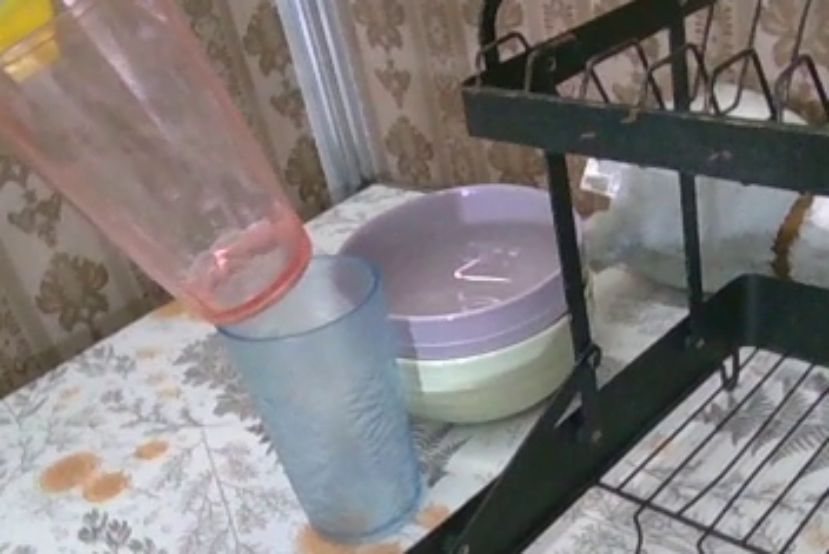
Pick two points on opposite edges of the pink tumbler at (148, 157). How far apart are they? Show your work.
Actual size ≈ 13.1 cm
Endpoints: (46, 24), (264, 308)
Size in pixels = √((264 - 46)² + (308 - 24)²) = 358 px
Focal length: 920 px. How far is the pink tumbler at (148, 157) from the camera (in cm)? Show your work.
Distance = focal length · actual size / size in pixels = 920 · 13.1 / 358 = 33.7 cm
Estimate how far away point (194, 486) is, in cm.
57.0
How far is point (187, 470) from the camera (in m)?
0.586
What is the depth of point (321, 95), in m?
0.944
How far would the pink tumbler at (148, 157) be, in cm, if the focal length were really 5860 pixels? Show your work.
Distance = focal length · actual size / size in pixels = 5860 · 13.1 / 358 = 214.4 cm
